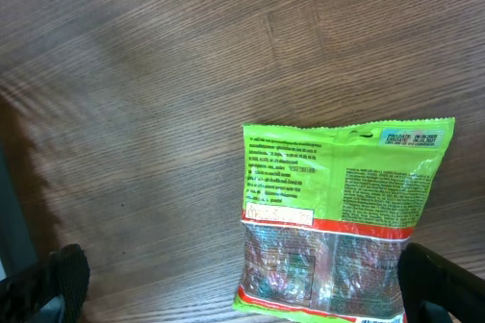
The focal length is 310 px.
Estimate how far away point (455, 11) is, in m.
0.22
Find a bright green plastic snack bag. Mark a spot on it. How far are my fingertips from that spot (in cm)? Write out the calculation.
Where the fingertips would meet: pixel (242, 261), depth ≈ 9.5 cm
Bright green plastic snack bag: pixel (337, 186), depth ≈ 22.1 cm
Ahead = object depth - fingertip depth = 22.1 - 9.5 = 12.6 cm
Right of the fingertips ≈ 6.6 cm
Down from the fingertips ≈ -0.8 cm
Distance = √(ahead² + right² + down²) = √(12.6² + 6.6² + (-0.8)²) = 14.2 cm
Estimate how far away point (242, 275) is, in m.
0.27
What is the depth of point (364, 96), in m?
0.24
